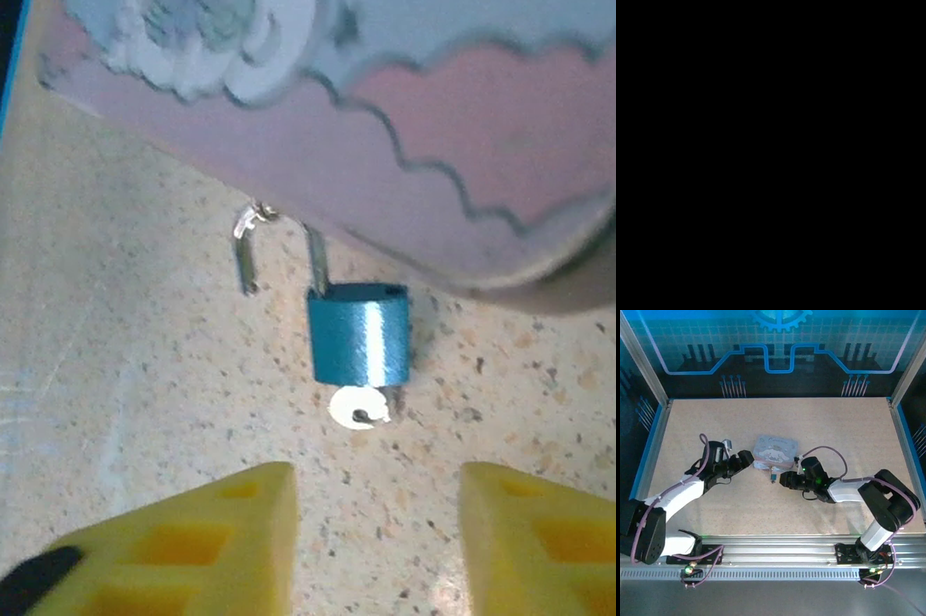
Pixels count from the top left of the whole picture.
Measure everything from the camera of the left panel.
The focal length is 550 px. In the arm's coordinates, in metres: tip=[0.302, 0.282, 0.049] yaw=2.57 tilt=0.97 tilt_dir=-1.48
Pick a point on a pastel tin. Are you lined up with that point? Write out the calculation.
Pastel tin: at (549, 114)
Going straight down, the gripper lands at: (496, 473)
Error right in the picture ≈ 0.051 m
Error up in the picture ≈ 0.034 m
Picture right, in the arm's axes = (cos(yaw), sin(yaw)) = (cos(2.57), sin(2.57)) = (-0.841, 0.541)
Picture up, in the arm's axes = (-sin(yaw), cos(yaw)) = (-0.541, -0.841)
Move = error right * picture right + error up * picture up = 0.051 * (-0.841, 0.541) + 0.034 * (-0.541, -0.841) = (-0.061, -0.001) m
New position = tip + move = (0.302, 0.282) + (-0.061, -0.001) = (0.241, 0.281) m
Distance to move = sqrt((-0.061)^2 + (-0.001)^2) = 0.061 m
Lined up (within 0.02 m)? 0.061 >= 0.02, so no
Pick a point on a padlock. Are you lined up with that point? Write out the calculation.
Padlock: at (357, 339)
Going straight down, the gripper lands at: (496, 473)
Error right in the picture ≈ -0.024 m
Error up in the picture ≈ 0.030 m
Picture right, in the arm's axes = (cos(yaw), sin(yaw)) = (cos(2.57), sin(2.57)) = (-0.841, 0.541)
Picture up, in the arm's axes = (-sin(yaw), cos(yaw)) = (-0.541, -0.841)
Move = error right * picture right + error up * picture up = -0.024 * (-0.841, 0.541) + 0.030 * (-0.541, -0.841) = (0.004, -0.038) m
New position = tip + move = (0.302, 0.282) + (0.004, -0.038) = (0.306, 0.244) m
Distance to move = sqrt(0.004^2 + (-0.038)^2) = 0.038 m
Lined up (within 0.02 m)? 0.038 >= 0.02, so no
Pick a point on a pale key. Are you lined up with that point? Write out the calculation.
Pale key: at (361, 404)
Going straight down, the gripper lands at: (496, 473)
Error right in the picture ≈ -0.035 m
Error up in the picture ≈ 0.016 m
Picture right, in the arm's axes = (cos(yaw), sin(yaw)) = (cos(2.57), sin(2.57)) = (-0.841, 0.541)
Picture up, in the arm's axes = (-sin(yaw), cos(yaw)) = (-0.541, -0.841)
Move = error right * picture right + error up * picture up = -0.035 * (-0.841, 0.541) + 0.016 * (-0.541, -0.841) = (0.021, -0.032) m
New position = tip + move = (0.302, 0.282) + (0.021, -0.032) = (0.323, 0.250) m
Distance to move = sqrt(0.021^2 + (-0.032)^2) = 0.038 m
Lined up (within 0.02 m)? 0.038 >= 0.02, so no
